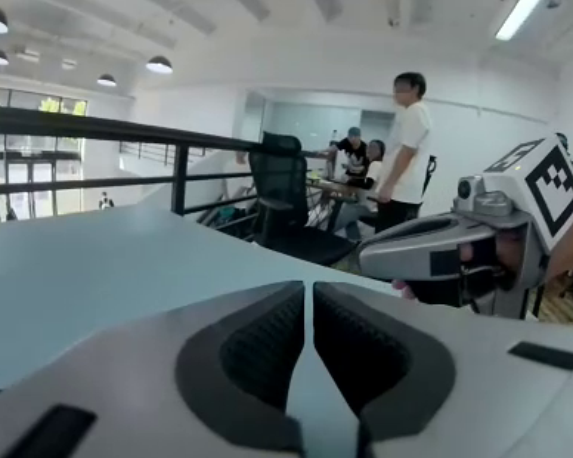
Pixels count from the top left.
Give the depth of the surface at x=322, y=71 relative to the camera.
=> 337.9 centimeters
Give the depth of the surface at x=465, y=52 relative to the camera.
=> 223.3 centimeters
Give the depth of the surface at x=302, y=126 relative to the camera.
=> 546.7 centimeters
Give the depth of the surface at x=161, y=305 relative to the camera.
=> 33.4 centimeters
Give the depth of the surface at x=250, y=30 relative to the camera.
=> 367.7 centimeters
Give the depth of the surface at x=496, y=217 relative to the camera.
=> 13.2 centimeters
